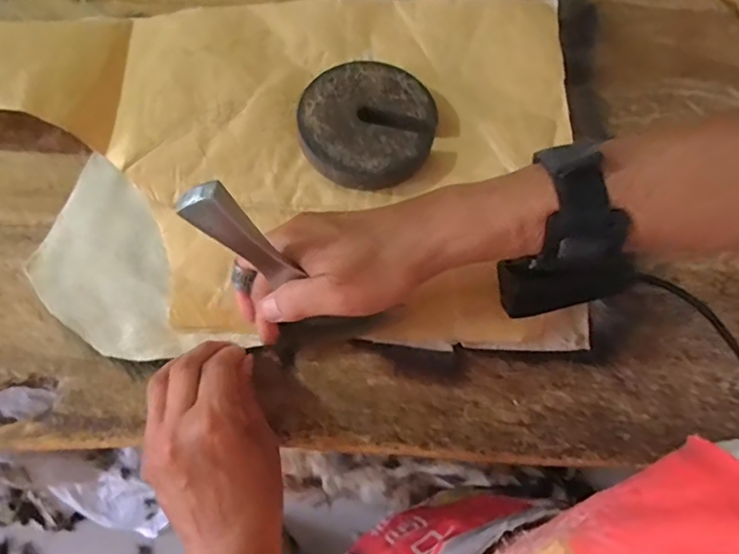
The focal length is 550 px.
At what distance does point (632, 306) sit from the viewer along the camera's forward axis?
1.273 ft

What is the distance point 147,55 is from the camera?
1.325 feet

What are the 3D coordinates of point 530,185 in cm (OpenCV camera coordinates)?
(8.0, -4.6, 28.2)

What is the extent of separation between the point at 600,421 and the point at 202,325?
260 mm

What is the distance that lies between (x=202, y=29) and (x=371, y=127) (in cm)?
16.1

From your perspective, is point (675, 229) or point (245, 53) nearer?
point (675, 229)

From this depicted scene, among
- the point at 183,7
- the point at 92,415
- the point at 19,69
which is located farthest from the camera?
the point at 183,7

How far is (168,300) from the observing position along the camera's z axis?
35.5cm

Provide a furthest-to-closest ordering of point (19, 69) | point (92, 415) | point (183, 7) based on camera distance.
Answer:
point (183, 7) > point (19, 69) > point (92, 415)

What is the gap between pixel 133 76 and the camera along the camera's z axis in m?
0.40

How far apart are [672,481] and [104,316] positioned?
32.1 centimetres

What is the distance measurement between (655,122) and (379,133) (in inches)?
8.46

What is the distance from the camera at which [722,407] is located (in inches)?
14.47

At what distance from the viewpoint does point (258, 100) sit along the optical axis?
1.317 ft

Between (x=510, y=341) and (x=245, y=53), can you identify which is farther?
(x=245, y=53)

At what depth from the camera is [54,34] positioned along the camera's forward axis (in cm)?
38.6

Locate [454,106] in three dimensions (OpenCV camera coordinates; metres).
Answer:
(0.063, -0.127, 0.417)

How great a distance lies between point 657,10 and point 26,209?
516mm

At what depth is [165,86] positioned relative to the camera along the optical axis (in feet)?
1.29

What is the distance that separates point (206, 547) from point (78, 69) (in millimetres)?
334

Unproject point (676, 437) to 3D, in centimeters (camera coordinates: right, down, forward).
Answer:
(18.8, 9.9, 35.5)

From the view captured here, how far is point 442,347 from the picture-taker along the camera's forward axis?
361 mm

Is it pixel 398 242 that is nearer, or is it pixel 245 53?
pixel 398 242
